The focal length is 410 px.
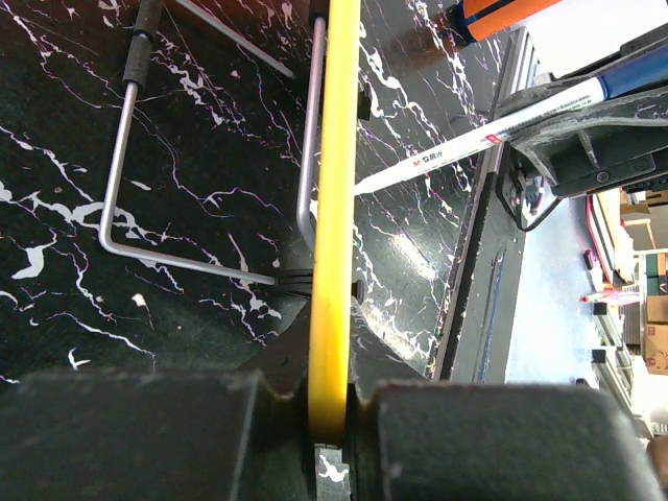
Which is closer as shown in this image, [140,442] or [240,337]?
[140,442]

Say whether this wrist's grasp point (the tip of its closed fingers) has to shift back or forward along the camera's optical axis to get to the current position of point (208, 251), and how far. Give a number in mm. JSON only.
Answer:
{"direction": "forward", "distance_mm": 87}

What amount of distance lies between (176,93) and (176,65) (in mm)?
17

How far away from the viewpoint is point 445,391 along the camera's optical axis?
0.04 m

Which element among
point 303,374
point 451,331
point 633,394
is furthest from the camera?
point 633,394

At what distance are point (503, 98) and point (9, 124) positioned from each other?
622 mm

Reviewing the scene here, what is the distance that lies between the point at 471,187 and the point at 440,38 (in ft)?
0.60

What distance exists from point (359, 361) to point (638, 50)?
0.676 feet

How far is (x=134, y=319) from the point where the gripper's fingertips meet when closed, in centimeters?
11.4

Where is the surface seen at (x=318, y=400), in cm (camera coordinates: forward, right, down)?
(6.8, -0.3, 2.4)

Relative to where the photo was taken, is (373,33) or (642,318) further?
(642,318)

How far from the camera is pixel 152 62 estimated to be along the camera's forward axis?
22.5cm

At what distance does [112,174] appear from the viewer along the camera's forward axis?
201 mm

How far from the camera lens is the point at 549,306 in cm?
65.6

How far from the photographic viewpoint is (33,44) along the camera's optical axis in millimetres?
185

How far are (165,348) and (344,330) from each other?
0.576 feet

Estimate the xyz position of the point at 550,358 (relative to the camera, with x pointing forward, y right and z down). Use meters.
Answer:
(0.637, 0.339, 0.164)

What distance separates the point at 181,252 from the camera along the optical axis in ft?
0.74

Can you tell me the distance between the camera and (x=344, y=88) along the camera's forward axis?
7.0 cm

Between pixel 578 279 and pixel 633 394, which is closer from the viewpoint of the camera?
pixel 578 279

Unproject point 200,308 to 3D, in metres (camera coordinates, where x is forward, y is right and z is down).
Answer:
(0.229, -0.076, 0.031)

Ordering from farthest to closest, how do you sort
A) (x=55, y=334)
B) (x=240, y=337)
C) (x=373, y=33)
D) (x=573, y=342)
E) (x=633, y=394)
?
(x=633, y=394) → (x=573, y=342) → (x=373, y=33) → (x=240, y=337) → (x=55, y=334)

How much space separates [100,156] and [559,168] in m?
0.25

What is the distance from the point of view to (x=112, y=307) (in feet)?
0.64

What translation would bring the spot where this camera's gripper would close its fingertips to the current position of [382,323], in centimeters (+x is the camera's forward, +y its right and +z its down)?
(19.6, 4.2, 3.9)

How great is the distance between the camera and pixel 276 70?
0.29 meters

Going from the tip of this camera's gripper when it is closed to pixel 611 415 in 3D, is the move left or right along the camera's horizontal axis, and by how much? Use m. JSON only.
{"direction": "right", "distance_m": 0.024}
